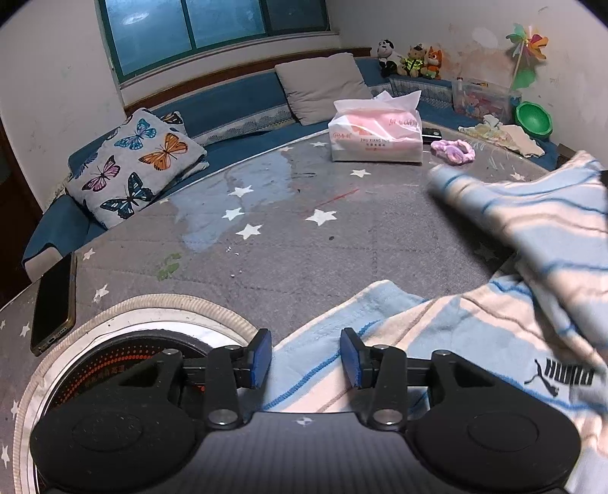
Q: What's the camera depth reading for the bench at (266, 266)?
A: About 23.5 centimetres.
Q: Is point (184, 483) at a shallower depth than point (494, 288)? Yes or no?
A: Yes.
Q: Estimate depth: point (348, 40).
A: About 202.5 centimetres.
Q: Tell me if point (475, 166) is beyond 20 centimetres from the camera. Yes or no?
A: Yes.
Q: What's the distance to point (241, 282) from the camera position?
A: About 22.5 centimetres.
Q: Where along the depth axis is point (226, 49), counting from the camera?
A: About 173.0 centimetres.
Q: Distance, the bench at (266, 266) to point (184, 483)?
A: About 20.1 centimetres.
